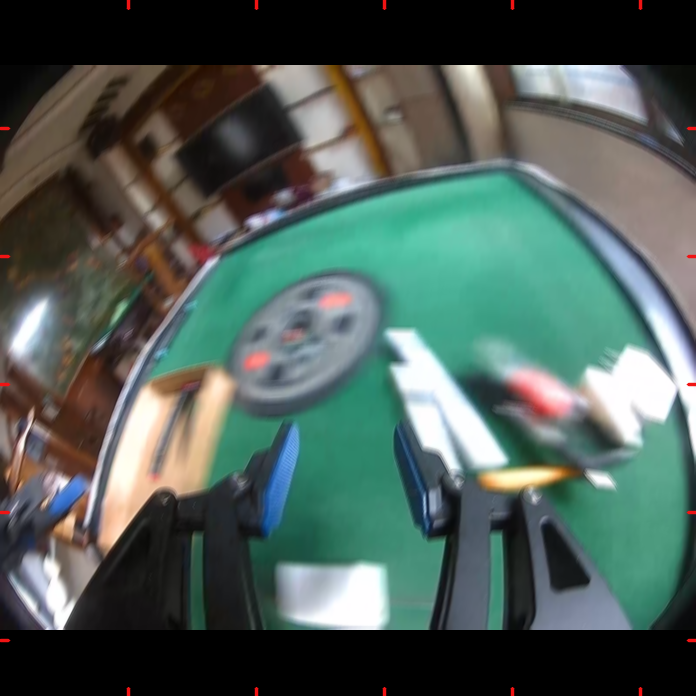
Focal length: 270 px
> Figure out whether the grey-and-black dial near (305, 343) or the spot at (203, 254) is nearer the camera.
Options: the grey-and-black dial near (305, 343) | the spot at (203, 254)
the grey-and-black dial near (305, 343)
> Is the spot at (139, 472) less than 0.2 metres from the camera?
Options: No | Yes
No
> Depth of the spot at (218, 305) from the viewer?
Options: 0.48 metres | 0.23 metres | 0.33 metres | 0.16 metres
0.48 metres
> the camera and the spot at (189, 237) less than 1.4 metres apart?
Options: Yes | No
No
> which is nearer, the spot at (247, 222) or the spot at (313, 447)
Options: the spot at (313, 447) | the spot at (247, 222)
the spot at (313, 447)
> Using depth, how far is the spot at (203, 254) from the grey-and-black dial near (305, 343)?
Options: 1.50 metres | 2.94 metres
2.94 metres
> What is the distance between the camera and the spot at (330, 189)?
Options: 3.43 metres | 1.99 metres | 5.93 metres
1.99 metres
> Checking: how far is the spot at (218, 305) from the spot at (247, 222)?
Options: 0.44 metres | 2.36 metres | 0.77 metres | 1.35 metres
2.36 metres
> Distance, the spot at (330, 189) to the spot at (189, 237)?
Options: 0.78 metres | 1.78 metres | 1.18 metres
1.78 metres
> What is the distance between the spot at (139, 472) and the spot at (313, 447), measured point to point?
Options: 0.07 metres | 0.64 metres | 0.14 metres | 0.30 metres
0.30 metres
